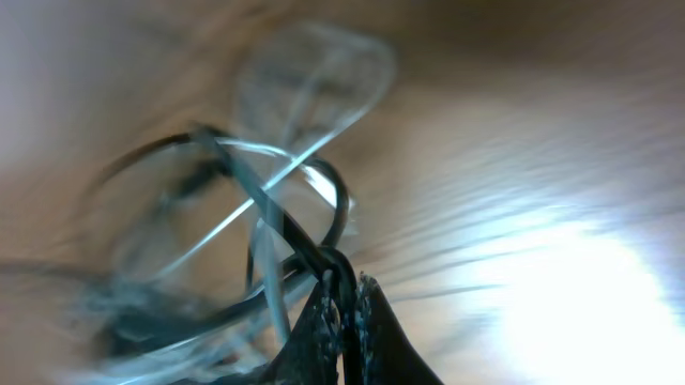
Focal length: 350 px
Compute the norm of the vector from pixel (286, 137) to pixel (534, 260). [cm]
14 centimeters
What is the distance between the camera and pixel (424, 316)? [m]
0.19 meters
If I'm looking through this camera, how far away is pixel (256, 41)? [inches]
7 inches
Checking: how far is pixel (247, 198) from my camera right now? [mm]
225 millimeters
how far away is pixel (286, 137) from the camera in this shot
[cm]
20 centimeters
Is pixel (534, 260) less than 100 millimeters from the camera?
no
